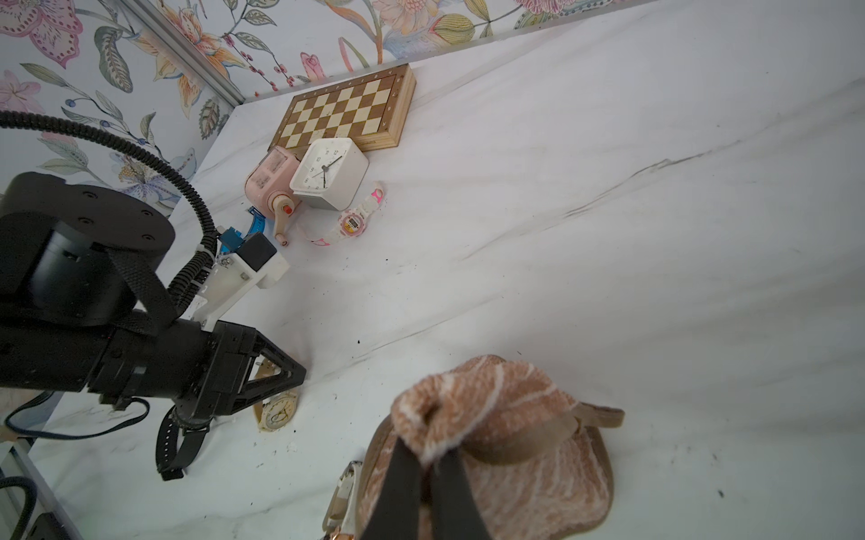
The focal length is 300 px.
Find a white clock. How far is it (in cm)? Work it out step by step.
Location: (331, 169)
Opposite edges: (313, 206), (347, 137)
Size in the image = √((347 - 313)² + (206 - 137)²) = 77 px
Actual size ≈ 9.9 cm
Distance from the camera = focal length · actual size / size in the image = 300 · 9.9 / 77 = 38.6 cm
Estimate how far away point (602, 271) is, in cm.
25.0
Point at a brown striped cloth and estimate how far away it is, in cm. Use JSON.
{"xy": [491, 407], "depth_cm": 8.1}
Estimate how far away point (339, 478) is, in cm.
26.2
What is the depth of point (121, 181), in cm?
61.3
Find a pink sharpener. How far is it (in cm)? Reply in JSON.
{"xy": [268, 192], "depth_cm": 41.6}
